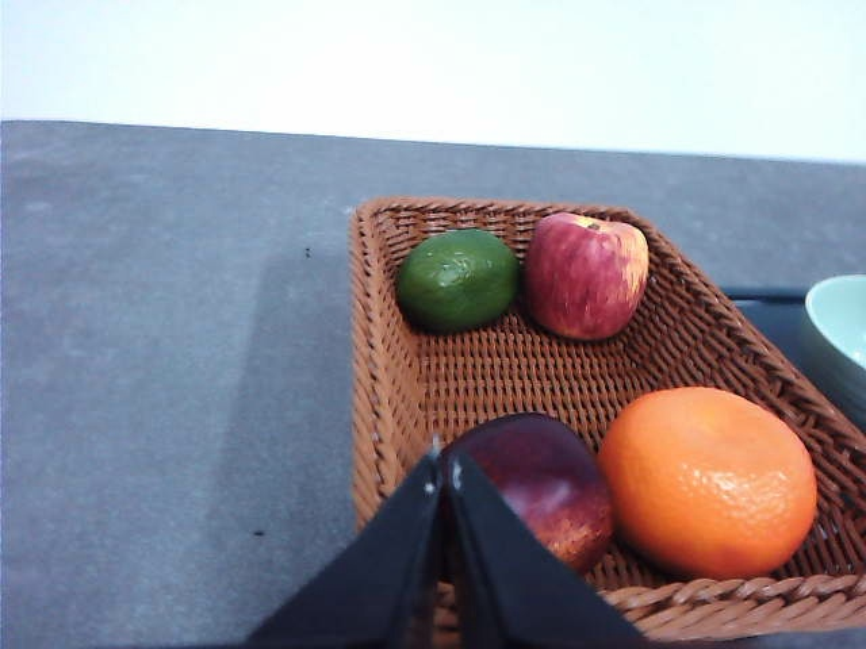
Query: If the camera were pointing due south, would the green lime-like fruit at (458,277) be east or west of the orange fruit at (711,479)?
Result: east
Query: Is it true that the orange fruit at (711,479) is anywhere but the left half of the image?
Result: yes
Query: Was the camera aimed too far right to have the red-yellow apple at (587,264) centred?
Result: no
